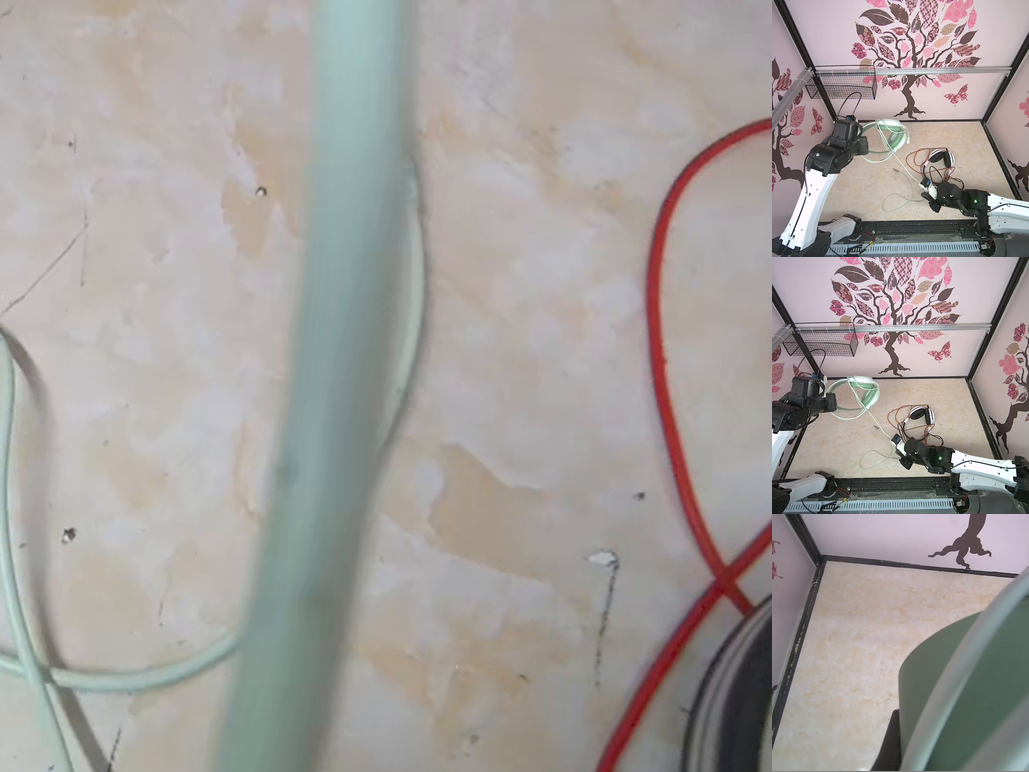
camera-to-spot at pixel (x=639, y=451) distance = 29.4 cm
camera range to the spot at pixel (x=528, y=455) = 28.6 cm
the spot at pixel (x=197, y=384) range from camera = 27.2 cm
farther from viewpoint the spot at pixel (x=231, y=283) vs the spot at pixel (x=724, y=153) = the spot at pixel (x=724, y=153)
the spot at pixel (x=231, y=283) to the spot at pixel (x=536, y=447) straight line = 9.9 cm
camera range to the spot at pixel (x=536, y=447) = 28.8 cm
camera depth of the spot at pixel (x=534, y=356) = 30.1 cm
range the spot at pixel (x=639, y=451) to the spot at pixel (x=528, y=455) = 3.0 cm
